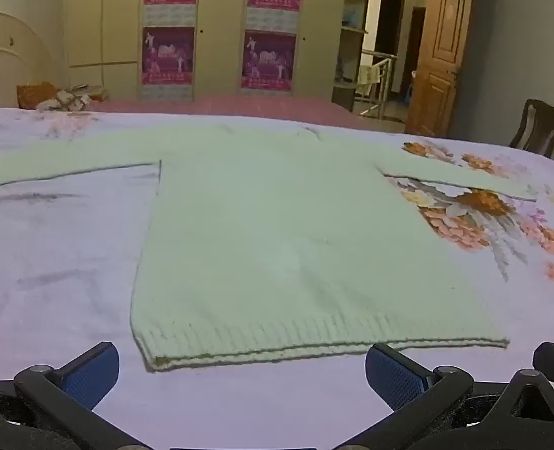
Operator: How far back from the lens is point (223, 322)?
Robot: ~303 millimetres
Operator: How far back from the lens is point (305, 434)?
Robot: ~228 millimetres
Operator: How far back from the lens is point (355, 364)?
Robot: ~289 millimetres
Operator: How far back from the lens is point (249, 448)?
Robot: ~213 millimetres
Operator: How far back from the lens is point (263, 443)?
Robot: ~218 millimetres
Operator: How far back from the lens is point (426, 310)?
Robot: ~350 millimetres
